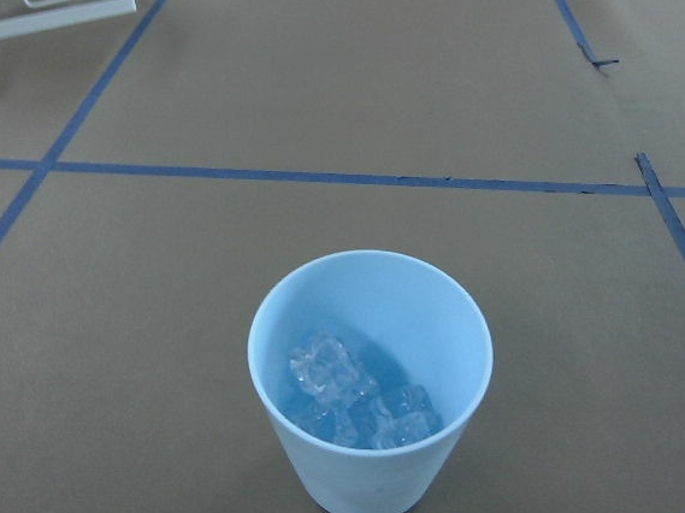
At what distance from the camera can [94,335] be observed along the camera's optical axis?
285 millimetres

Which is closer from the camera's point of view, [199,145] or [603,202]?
[603,202]

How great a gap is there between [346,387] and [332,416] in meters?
0.01

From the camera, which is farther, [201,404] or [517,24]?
[517,24]

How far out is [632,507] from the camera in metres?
0.22

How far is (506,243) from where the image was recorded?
0.33 meters

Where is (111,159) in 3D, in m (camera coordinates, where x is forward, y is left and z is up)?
(0.383, 0.157, 0.066)

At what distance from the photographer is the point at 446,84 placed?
0.45 meters

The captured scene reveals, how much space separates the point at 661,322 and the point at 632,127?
18.6cm

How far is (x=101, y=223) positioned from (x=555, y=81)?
362 millimetres

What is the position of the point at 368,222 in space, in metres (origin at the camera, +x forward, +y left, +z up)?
(0.340, -0.016, 0.021)

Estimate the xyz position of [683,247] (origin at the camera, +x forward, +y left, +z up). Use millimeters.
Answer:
(324, -200, 5)

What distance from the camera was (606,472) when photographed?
23.3 cm

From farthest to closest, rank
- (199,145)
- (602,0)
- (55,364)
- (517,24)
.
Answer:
(602,0) → (517,24) → (199,145) → (55,364)

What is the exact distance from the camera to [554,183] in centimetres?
36.5

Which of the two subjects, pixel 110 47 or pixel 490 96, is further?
pixel 110 47

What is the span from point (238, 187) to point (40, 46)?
0.908ft

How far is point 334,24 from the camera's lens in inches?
20.70

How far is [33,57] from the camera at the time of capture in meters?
0.48

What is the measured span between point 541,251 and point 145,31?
407 millimetres

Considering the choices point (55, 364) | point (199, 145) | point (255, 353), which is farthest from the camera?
point (199, 145)

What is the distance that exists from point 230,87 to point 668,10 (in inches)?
17.60

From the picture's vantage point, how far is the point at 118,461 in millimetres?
240
